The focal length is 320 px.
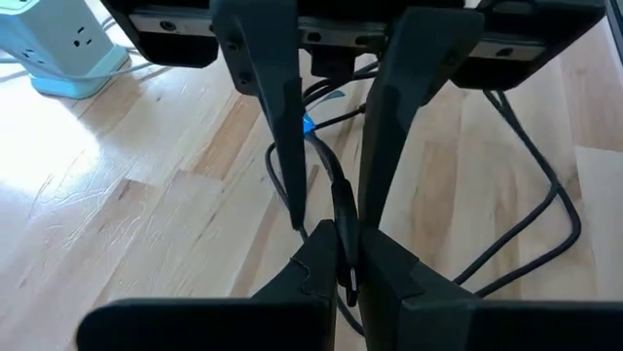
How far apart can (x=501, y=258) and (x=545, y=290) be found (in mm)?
29

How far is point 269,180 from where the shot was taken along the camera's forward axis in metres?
0.255

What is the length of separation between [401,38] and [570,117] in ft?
0.839

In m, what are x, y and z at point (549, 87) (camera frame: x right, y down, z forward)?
(0.222, -0.085, 0.293)

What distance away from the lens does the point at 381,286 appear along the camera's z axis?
0.223 ft

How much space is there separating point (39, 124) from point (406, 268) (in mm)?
381

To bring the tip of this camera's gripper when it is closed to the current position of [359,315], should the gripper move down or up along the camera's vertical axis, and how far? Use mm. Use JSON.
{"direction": "down", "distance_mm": 67}

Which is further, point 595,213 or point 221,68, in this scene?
point 221,68

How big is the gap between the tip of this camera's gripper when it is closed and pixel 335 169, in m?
0.028

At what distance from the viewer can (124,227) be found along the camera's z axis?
0.239 meters

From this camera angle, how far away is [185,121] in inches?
11.68

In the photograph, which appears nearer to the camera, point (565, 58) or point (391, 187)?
point (391, 187)

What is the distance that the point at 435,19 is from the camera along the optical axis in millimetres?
102

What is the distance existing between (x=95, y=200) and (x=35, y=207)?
0.163ft

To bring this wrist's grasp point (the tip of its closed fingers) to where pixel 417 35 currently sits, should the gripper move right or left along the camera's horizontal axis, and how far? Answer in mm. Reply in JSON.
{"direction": "right", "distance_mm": 24}

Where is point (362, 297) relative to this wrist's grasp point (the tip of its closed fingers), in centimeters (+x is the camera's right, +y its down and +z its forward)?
(0.3, 1.2, -2.7)

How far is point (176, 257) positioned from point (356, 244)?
0.180 m

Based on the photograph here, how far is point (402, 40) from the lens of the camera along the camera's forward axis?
10.5cm

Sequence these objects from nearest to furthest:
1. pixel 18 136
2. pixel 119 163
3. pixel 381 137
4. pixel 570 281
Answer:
pixel 381 137, pixel 570 281, pixel 119 163, pixel 18 136

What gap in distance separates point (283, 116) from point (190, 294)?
0.521 feet

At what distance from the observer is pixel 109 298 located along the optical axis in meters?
0.211

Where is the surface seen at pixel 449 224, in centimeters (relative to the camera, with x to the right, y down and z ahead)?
(9.7, 3.4, 22.5)

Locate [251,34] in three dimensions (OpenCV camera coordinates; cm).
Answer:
(-2.0, -4.7, 10.4)

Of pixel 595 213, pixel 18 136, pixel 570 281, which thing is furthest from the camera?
pixel 18 136

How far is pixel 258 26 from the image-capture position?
0.337 feet

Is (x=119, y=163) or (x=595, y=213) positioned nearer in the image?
(x=595, y=213)

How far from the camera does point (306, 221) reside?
234 millimetres
